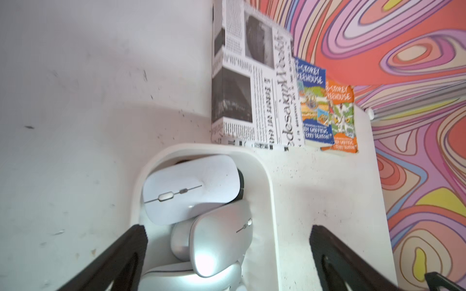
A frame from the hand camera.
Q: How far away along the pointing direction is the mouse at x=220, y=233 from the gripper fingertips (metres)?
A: Around 0.057 metres
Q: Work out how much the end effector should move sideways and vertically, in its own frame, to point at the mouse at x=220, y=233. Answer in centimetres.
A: Left: 1.4 centimetres, down: 7.8 centimetres
